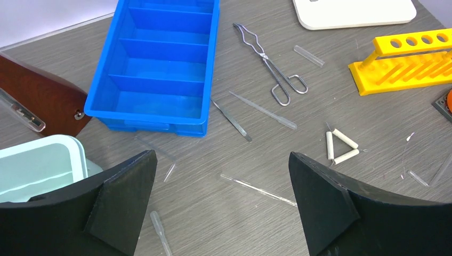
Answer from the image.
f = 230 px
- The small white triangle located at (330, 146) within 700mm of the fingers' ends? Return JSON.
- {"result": true}
